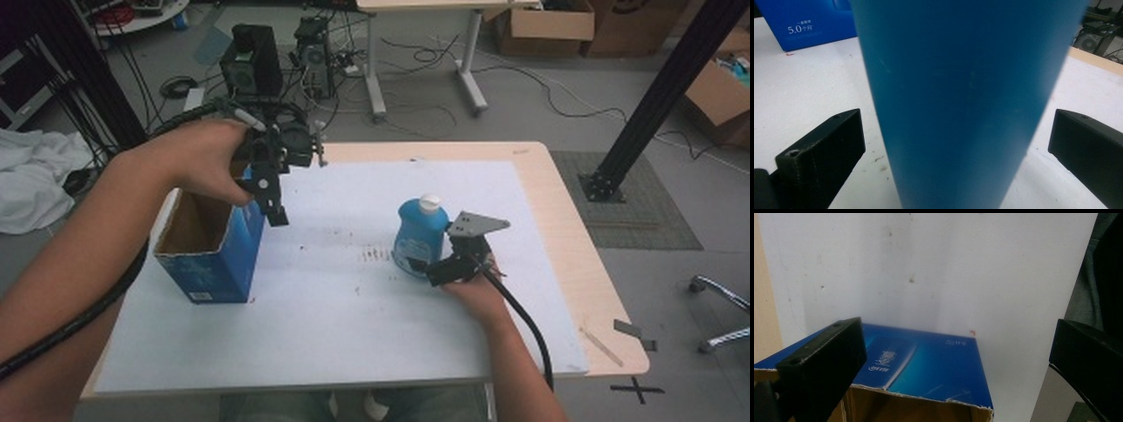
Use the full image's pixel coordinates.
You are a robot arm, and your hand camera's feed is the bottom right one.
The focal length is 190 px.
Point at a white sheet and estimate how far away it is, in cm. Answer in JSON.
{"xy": [972, 278], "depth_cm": 29.9}
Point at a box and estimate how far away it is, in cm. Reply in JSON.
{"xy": [928, 365], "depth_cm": 23.0}
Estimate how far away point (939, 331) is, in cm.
33.2
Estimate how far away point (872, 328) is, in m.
0.32
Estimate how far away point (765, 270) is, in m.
0.32
